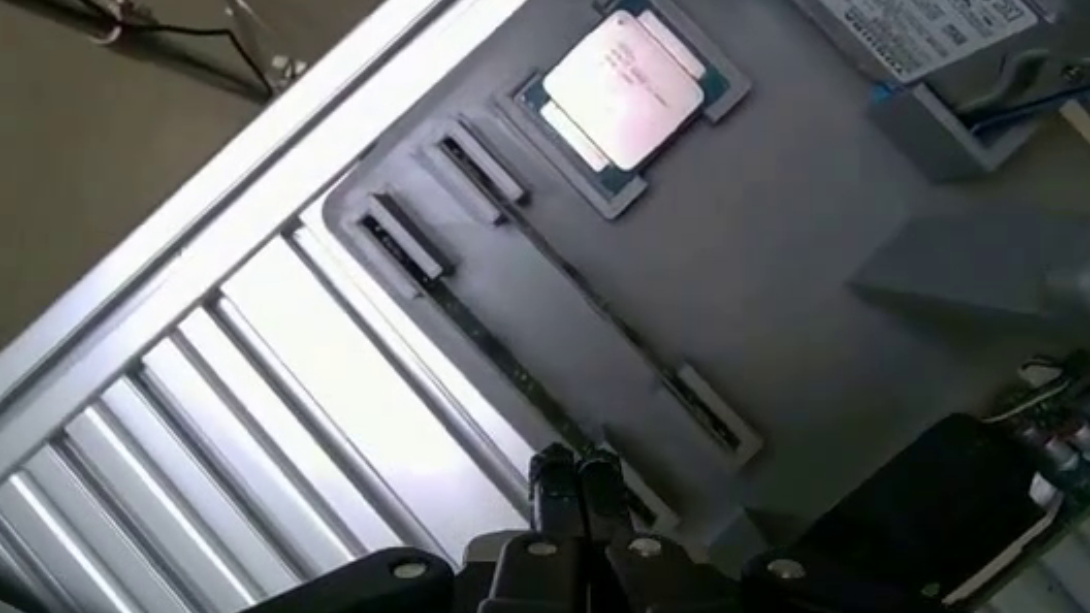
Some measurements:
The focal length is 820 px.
The span of the square silver processor chip from edge to edge is 4 cm.
The depth of the square silver processor chip is 26 cm.
